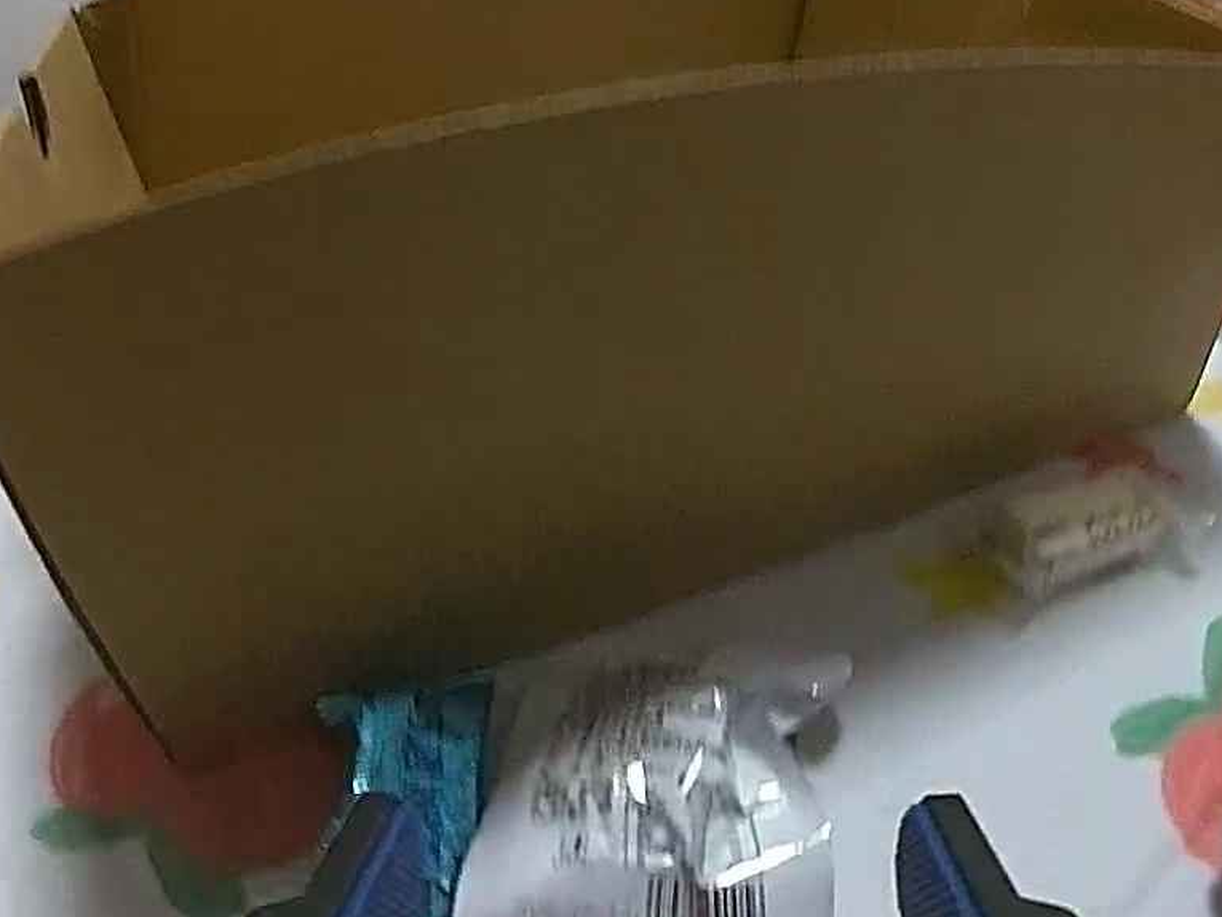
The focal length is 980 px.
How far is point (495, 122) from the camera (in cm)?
12.6
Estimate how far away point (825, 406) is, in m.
0.200
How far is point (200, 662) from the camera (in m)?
0.170
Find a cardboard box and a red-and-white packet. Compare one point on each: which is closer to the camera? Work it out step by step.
Cardboard box: at (396, 304), depth ~ 13.9 cm
Red-and-white packet: at (654, 866), depth ~ 16.4 cm
Compare the depths: 13.9 < 16.4
Closer: cardboard box
